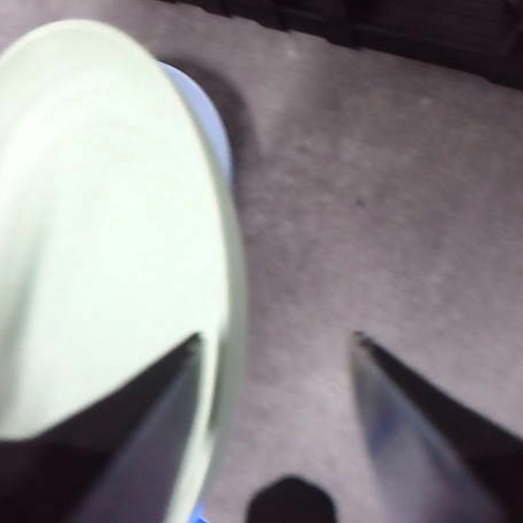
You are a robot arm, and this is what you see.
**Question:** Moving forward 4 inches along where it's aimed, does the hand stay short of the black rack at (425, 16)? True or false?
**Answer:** True

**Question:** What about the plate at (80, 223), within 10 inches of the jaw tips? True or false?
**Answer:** True

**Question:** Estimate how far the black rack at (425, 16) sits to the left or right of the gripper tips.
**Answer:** 3.6 inches right

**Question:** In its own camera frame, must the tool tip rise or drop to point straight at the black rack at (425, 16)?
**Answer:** Up

